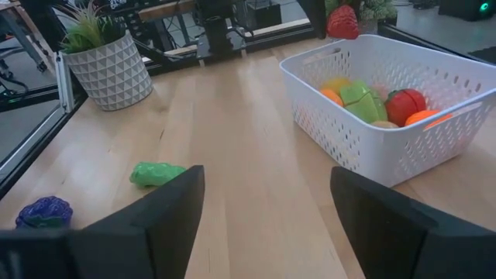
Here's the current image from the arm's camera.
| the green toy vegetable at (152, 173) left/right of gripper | left |
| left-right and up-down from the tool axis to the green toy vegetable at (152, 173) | left 13 cm, down 9 cm |
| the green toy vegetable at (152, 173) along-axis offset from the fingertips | 17 cm |
